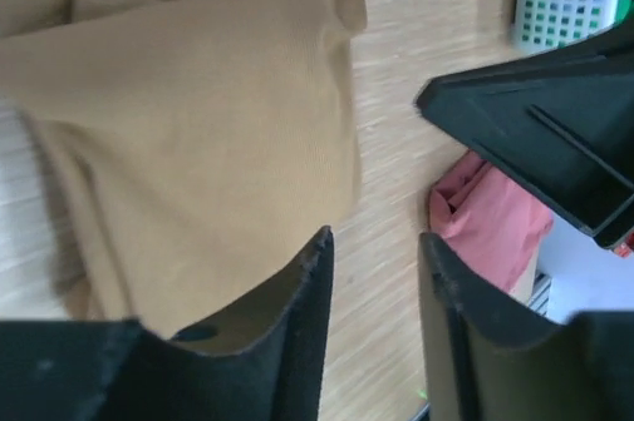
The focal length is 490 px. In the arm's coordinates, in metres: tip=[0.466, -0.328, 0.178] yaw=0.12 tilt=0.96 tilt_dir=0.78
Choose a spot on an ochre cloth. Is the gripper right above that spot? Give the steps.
Ochre cloth: pixel (177, 178)
Going straight down, the gripper lands at: (146, 138)
Gap right in the picture ≈ -0.007 m (measured in the arm's xy plane; from this camera angle, the point appears right of the landing spot)
Gap up in the picture ≈ -0.008 m
Picture right, in the arm's axes = (cos(yaw), sin(yaw)) = (cos(0.12), sin(0.12)) = (0.993, 0.120)
Picture up, in the arm's axes = (-sin(yaw), cos(yaw)) = (-0.120, 0.993)
Move = gap right · picture right + gap up · picture up = -0.007 · (0.993, 0.120) + (-0.008) · (-0.120, 0.993) = (-0.006, -0.009) m
New position = tip + move = (0.466, -0.328) + (-0.006, -0.009) = (0.460, -0.337) m
Length of the move = √((-0.006)² + (-0.009)²) = 0.011 m
Lined up (within 0.02 m)? 0.011 < 0.02, so yes
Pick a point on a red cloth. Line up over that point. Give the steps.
Red cloth: pixel (492, 222)
Going straight down, the gripper lands at: (146, 138)
Gap right in the picture ≈ 0.281 m
Gap up in the picture ≈ -0.134 m
Picture right, in the arm's axes = (cos(yaw), sin(yaw)) = (cos(0.12), sin(0.12)) = (0.993, 0.120)
Picture up, in the arm's axes = (-sin(yaw), cos(yaw)) = (-0.120, 0.993)
Move = gap right · picture right + gap up · picture up = 0.281 · (0.993, 0.120) + (-0.134) · (-0.120, 0.993) = (0.295, -0.099) m
New position = tip + move = (0.466, -0.328) + (0.295, -0.099) = (0.761, -0.427) m
Length of the move = √(0.295² + (-0.099)²) = 0.311 m
Already lined up (within 0.02 m)? 0.311 ≥ 0.02, so no
